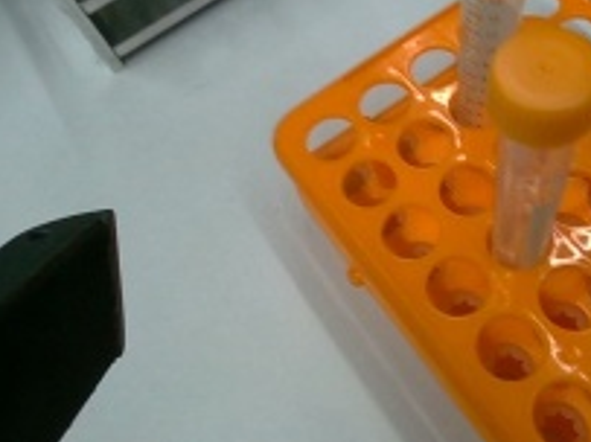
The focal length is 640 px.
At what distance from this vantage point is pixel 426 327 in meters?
0.18

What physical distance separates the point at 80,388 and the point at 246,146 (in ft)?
0.67

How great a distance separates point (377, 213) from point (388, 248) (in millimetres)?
12

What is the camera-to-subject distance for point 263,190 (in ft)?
0.88

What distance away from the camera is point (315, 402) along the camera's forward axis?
8.84 inches

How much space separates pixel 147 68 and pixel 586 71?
0.25 m

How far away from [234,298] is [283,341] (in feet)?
0.09

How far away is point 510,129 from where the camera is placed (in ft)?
0.36

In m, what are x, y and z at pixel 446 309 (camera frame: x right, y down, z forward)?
(0.044, 0.025, 0.181)

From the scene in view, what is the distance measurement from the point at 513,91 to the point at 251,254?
0.537 feet

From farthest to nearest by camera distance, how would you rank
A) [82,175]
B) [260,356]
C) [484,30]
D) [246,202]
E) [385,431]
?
[82,175] > [246,202] > [260,356] > [385,431] > [484,30]

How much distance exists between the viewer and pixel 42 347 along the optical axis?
0.251 ft

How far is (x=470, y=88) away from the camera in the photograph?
0.606 ft

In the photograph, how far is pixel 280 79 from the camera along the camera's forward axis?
0.965 feet

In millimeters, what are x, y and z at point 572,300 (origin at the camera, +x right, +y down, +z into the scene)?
(78, 23, 174)

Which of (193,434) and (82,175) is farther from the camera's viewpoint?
(82,175)

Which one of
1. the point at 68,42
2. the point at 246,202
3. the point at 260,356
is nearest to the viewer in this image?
the point at 260,356

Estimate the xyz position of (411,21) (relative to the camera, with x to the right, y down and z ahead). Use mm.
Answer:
(55, -94, 290)

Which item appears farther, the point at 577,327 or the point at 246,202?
the point at 246,202

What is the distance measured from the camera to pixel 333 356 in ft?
0.76

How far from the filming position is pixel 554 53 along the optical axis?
10.8cm

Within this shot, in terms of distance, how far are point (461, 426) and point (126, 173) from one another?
0.585 feet

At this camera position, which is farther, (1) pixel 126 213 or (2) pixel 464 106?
(1) pixel 126 213
